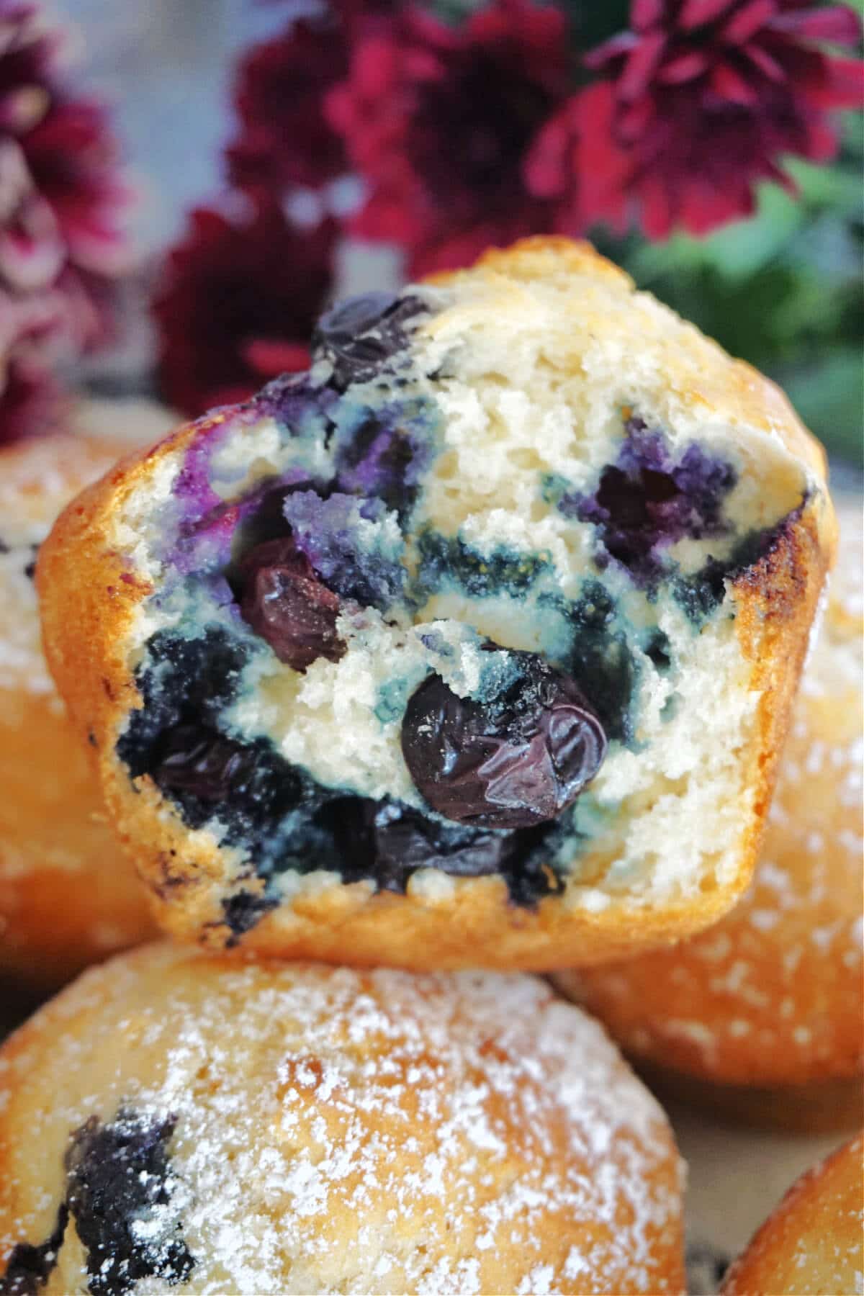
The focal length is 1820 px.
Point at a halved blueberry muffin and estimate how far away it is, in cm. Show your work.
Position in the image: (453, 628)
Endpoints: (110, 803), (816, 447)
Apparent size = sqrt((816 - 110)**2 + (803 - 447)**2) = 791 px
Physical size ~ 6.2 cm
Distance from the camera = focal length * physical size / apparent size = 1820 * 6.2 / 791 = 14.3 cm
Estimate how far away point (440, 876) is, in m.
0.15
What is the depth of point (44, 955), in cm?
17.5
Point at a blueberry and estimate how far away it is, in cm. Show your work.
Position in the image: (502, 747)
Endpoints: (407, 759), (604, 736)
Apparent size = sqrt((604 - 407)**2 + (759 - 736)**2) = 198 px
Physical size ~ 1.5 cm
Distance from the camera = focal length * physical size / apparent size = 1820 * 1.5 / 198 = 13.8 cm
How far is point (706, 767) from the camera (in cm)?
14.4
